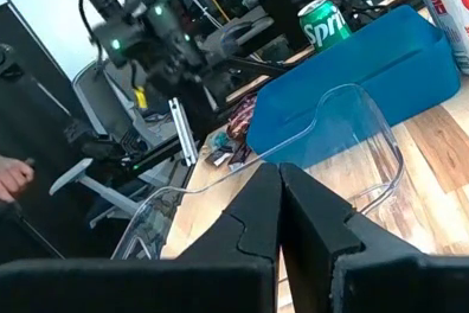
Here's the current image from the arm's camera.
Q1. Quick one: lateral offset from the jaws to the blue tray @ <399, 75>?
1) 5.9 in left
2) 5.9 in right
A1. 2) 5.9 in right

Q2. Along the approach direction, how far must the gripper still advance to reach the blue tray @ <399, 75>?
1) 11.8 in
2) 16.9 in
A2. 1) 11.8 in

